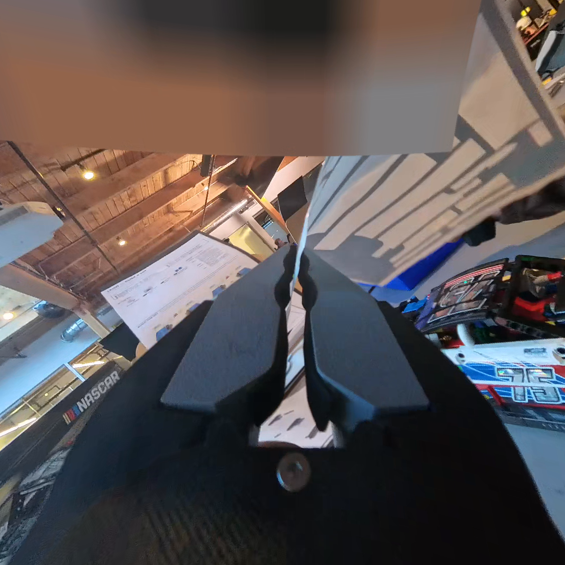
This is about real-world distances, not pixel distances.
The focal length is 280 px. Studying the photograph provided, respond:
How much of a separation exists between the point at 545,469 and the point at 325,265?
7.25 inches

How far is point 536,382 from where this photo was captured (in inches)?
6.72

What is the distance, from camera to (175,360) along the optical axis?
3.03 inches

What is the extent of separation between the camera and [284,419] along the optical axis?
38.2 cm

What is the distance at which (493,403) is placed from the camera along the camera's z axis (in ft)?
0.66

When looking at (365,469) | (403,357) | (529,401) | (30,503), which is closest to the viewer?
(365,469)

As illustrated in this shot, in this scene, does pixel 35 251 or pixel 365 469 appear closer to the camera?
pixel 365 469

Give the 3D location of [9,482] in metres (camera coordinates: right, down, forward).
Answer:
(-0.396, 0.291, 0.443)

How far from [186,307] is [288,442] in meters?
0.36

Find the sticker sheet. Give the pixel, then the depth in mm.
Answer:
[416,200], 130 mm

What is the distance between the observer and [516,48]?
0.08 meters

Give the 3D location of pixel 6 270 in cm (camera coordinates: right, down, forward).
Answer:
(-320.9, -13.9, 349.1)

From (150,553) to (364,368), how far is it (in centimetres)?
5.3

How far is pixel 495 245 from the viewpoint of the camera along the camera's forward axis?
389 mm

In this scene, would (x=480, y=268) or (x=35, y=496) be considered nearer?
(x=480, y=268)

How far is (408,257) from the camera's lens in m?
0.17

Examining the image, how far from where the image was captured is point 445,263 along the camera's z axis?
465 millimetres

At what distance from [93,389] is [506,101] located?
60.3 cm
